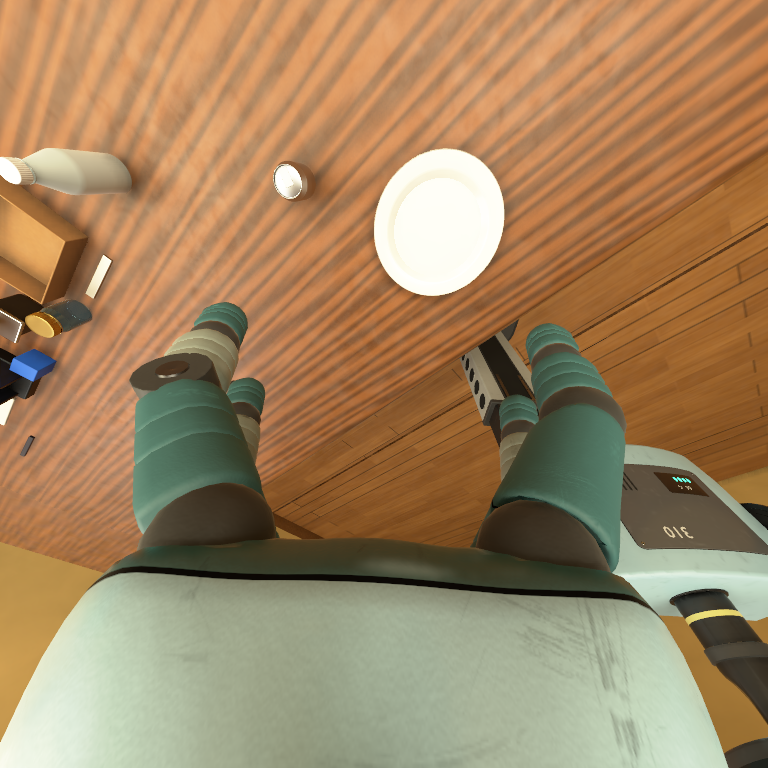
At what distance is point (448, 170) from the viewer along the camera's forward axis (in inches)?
18.26

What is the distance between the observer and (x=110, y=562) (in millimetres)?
1485

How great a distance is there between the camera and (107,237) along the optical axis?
0.55 m

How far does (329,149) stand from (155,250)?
1.320ft

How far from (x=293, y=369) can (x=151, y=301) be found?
33.8 cm

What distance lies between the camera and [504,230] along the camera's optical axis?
52.4 cm

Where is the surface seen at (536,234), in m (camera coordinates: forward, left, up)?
(0.527, -0.289, 0.283)

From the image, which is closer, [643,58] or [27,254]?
[643,58]

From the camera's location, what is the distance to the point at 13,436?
90.9 cm

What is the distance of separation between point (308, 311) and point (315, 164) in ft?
0.87

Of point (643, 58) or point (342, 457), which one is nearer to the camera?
point (643, 58)

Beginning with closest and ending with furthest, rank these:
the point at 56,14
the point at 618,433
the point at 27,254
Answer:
the point at 618,433
the point at 56,14
the point at 27,254

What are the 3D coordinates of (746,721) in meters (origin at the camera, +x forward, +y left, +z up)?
(1.801, -2.345, -2.184)

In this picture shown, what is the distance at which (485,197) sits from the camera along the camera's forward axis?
0.48 m

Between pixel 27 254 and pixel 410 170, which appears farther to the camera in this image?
pixel 27 254

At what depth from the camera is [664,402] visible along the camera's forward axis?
6.663ft

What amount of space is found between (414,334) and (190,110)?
537 mm

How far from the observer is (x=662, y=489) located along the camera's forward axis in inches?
17.86

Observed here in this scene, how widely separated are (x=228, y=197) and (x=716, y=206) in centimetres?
211.0

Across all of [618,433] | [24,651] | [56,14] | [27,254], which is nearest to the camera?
[618,433]

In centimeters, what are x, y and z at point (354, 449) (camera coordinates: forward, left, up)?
(242.8, 25.7, -57.1)

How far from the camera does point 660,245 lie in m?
1.44

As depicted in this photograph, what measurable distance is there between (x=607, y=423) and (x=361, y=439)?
2.35 meters
